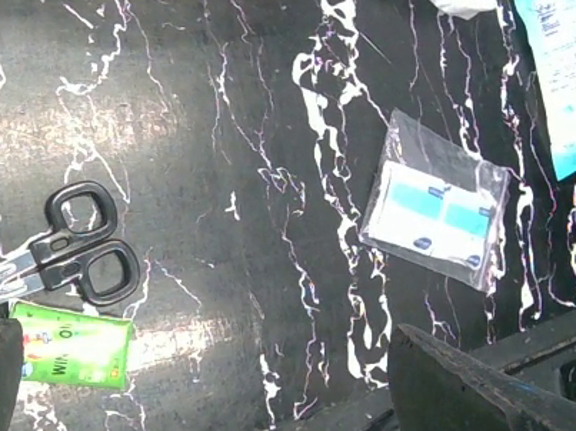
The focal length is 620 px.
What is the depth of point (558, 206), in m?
0.49
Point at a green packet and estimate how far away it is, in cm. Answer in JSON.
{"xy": [72, 346], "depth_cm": 28.3}
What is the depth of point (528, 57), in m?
0.48
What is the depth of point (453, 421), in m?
0.11
